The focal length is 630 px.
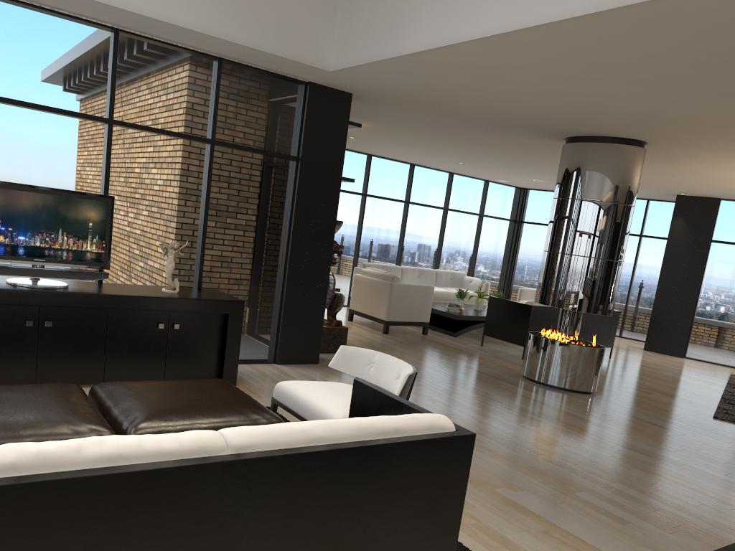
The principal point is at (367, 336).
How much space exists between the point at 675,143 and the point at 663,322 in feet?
17.6

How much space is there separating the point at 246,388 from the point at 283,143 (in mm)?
2373

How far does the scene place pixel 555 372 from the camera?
7.04 m

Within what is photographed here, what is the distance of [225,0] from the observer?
4.80 m

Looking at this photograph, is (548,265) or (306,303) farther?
(548,265)

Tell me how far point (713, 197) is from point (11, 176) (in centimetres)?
1026

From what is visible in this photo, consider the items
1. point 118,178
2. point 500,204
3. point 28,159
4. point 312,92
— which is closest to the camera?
point 28,159

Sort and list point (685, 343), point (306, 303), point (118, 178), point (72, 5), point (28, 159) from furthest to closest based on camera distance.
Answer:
point (685, 343), point (306, 303), point (118, 178), point (28, 159), point (72, 5)

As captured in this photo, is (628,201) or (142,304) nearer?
(142,304)

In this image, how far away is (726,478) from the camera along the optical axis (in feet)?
15.6

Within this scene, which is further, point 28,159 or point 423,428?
point 28,159

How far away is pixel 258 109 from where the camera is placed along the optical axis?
5.80m

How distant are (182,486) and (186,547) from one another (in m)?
0.20

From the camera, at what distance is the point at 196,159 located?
5.58m

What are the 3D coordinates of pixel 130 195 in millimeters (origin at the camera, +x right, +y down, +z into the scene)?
(-1993, -1186, 5338)

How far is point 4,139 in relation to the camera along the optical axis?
4746 millimetres

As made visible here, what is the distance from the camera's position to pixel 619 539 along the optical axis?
347 centimetres

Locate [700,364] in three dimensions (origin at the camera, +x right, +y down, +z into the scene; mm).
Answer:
(5534, 465, 10540)

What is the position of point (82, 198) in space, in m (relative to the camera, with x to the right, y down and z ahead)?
(-2.11, -1.02, 4.69)

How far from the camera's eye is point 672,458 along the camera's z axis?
200 inches

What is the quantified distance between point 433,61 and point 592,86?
1.21 meters

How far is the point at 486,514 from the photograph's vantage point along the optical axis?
3.56 m

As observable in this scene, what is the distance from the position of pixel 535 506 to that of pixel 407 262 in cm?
883
